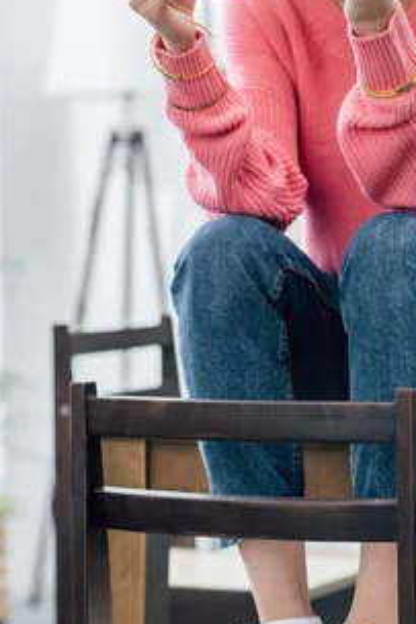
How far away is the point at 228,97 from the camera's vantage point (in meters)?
2.08

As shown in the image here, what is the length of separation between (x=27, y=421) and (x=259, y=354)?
9.85ft

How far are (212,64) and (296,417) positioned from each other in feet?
1.85

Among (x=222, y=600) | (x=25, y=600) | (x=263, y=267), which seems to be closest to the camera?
(x=263, y=267)

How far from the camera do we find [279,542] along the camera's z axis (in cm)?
187

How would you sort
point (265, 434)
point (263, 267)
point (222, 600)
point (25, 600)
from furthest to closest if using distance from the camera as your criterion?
point (25, 600)
point (222, 600)
point (263, 267)
point (265, 434)

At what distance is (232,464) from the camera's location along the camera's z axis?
191 cm

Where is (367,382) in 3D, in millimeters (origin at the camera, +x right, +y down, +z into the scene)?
(142, 63, 1790)

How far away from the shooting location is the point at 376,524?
1.62 m

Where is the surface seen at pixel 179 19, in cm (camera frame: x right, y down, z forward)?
(-3, -29, 197)

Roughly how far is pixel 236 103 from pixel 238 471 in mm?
408

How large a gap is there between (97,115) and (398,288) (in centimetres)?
315

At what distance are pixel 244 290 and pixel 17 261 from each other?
2.90 metres

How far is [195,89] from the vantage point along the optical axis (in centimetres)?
205

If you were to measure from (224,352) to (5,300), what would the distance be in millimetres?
2904

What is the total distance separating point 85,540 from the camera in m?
1.73

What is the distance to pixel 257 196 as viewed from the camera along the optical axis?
2.04 m

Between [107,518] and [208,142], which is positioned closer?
[107,518]

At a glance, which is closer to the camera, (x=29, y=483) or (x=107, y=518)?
(x=107, y=518)

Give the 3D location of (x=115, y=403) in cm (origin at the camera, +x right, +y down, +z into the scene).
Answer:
(-8, 8, 170)

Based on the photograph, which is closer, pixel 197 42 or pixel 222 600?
pixel 197 42

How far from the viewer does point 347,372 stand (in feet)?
6.69

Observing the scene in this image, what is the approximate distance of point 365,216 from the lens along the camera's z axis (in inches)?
83.8
